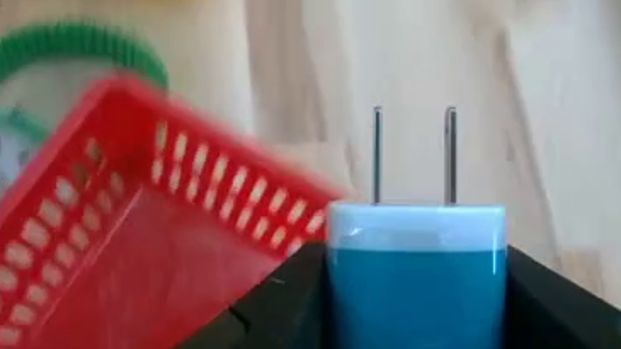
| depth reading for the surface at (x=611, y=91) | 27.9 cm |
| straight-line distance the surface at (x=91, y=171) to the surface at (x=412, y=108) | 13.9 cm |
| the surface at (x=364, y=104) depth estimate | 24.4 cm |
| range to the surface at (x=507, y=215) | 24.3 cm |
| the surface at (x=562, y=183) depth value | 25.5 cm |
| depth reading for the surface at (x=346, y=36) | 25.2 cm |
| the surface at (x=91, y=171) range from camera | 17.4 cm |
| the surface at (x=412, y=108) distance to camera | 24.9 cm |
